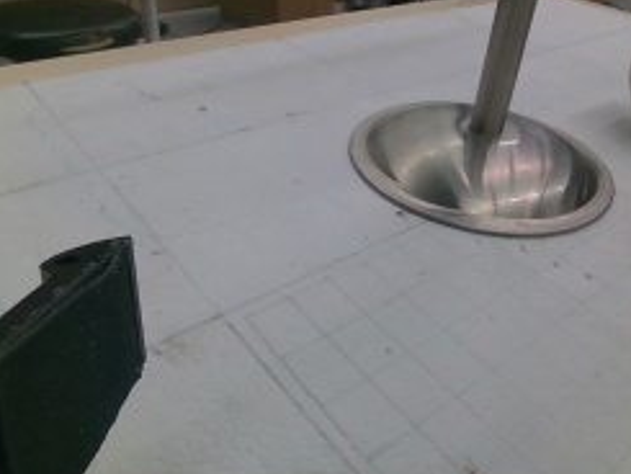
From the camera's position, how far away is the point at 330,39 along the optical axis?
1.588ft

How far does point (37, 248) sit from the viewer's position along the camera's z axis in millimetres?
241

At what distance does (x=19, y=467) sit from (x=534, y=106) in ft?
1.325

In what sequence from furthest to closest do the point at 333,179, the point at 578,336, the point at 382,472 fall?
the point at 333,179, the point at 578,336, the point at 382,472

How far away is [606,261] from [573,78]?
0.840 ft

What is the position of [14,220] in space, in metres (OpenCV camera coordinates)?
(-0.135, -0.008, 0.255)

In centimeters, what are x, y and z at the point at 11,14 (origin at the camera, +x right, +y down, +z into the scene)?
(-56.9, -41.8, 106.4)

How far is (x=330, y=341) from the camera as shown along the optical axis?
0.207 meters

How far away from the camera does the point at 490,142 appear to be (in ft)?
1.040

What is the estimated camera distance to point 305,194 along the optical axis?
286mm

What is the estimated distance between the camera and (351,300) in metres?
0.226

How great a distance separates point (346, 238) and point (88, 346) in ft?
0.607

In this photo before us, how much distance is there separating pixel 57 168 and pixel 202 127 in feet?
0.278

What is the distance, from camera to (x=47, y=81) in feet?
1.237

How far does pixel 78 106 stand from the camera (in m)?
0.350

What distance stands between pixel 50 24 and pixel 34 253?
0.965 m

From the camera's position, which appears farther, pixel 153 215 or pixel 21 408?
pixel 153 215

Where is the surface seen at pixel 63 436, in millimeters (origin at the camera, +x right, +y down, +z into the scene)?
(-33, 26, 74)

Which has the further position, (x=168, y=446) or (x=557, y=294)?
(x=557, y=294)

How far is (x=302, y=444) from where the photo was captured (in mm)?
173

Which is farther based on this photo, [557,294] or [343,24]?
[343,24]

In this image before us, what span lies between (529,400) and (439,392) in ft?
0.103

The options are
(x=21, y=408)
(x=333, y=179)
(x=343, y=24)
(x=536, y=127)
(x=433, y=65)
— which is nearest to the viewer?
(x=21, y=408)
